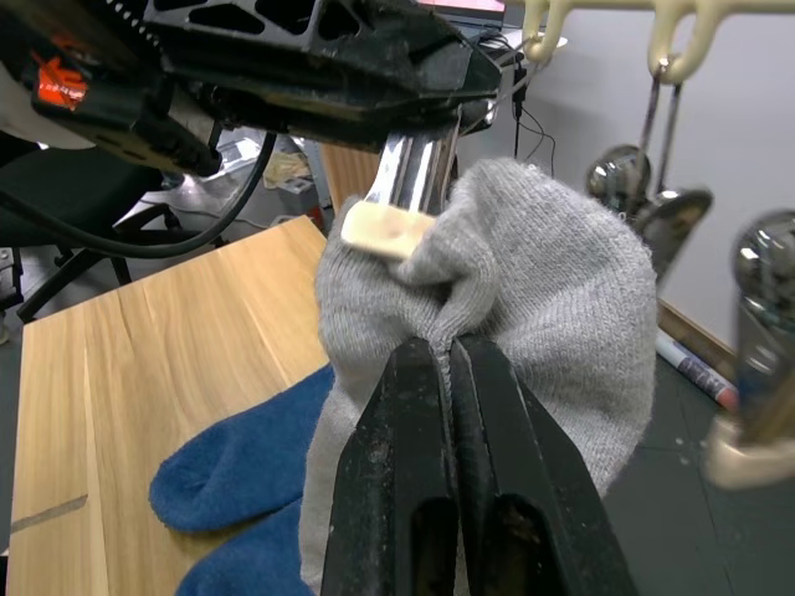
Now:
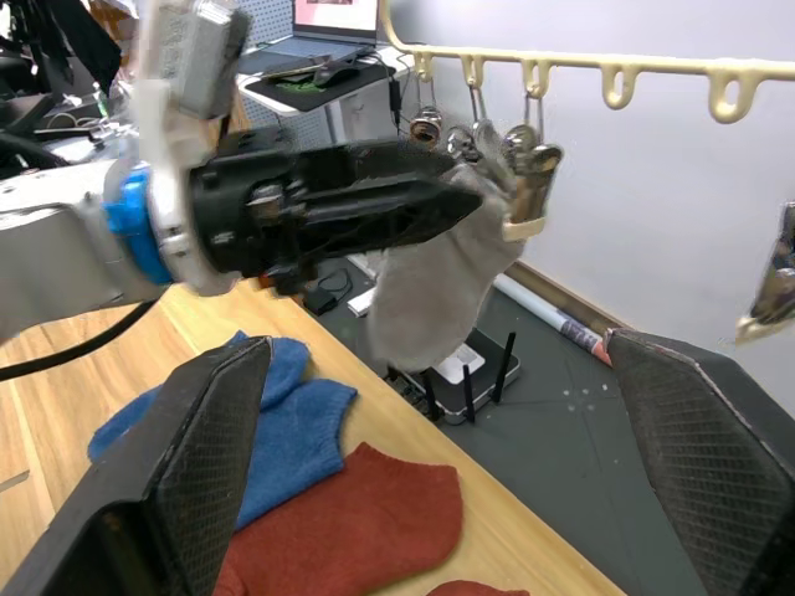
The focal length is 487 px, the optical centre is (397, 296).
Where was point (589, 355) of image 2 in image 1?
[711, 401]
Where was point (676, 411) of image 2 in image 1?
on the gripper
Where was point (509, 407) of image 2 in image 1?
hidden
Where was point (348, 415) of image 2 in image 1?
hidden
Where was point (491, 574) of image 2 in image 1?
out of view
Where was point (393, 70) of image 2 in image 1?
[520, 55]
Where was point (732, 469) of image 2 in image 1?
on the gripper
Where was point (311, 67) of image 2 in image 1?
hidden
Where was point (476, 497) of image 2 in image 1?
out of view
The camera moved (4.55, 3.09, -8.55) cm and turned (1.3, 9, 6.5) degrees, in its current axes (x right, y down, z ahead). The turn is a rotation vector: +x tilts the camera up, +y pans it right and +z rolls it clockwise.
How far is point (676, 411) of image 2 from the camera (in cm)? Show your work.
Same point in image 1: it moves with the camera, so can't triangulate
Depth ≈ 8.0 cm
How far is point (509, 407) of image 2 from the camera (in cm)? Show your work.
Same point in image 1: hidden, so can't triangulate
Depth ≈ 107.2 cm
